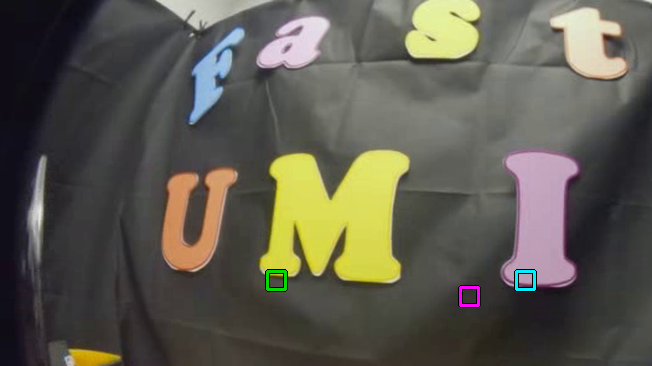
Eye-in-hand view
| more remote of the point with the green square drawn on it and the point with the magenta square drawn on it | The point with the green square drawn on it |
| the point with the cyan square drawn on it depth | 75.5 cm |
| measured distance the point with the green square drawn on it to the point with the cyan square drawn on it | 59.0 cm |
